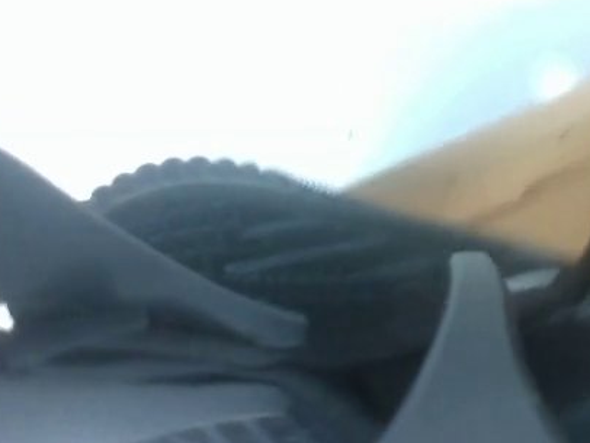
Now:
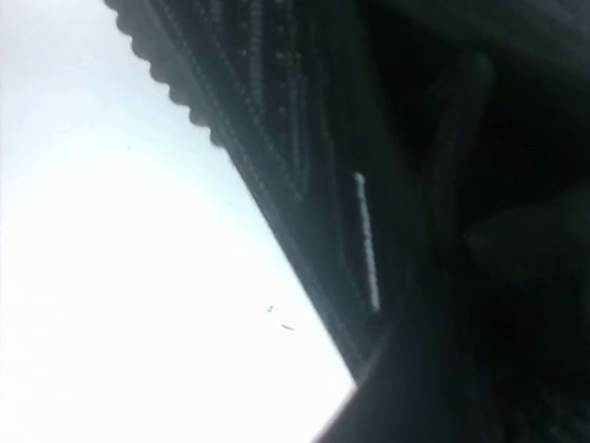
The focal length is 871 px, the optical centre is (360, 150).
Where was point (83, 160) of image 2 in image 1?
out of view
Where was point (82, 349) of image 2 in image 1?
out of view
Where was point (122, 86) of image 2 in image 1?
out of view
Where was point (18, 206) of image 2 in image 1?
out of view
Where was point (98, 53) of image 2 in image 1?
out of view
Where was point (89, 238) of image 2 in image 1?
out of view
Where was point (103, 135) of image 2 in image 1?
out of view
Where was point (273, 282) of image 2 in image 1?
out of view
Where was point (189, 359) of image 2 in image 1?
out of view
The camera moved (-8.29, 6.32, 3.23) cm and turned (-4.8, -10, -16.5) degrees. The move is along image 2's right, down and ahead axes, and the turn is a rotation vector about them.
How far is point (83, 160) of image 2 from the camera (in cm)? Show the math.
Same point in image 1: out of view, so can't triangulate
Depth by eye ~ 43.1 cm
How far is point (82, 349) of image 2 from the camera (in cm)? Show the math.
Same point in image 1: out of view, so can't triangulate
Depth by eye ~ 40.3 cm
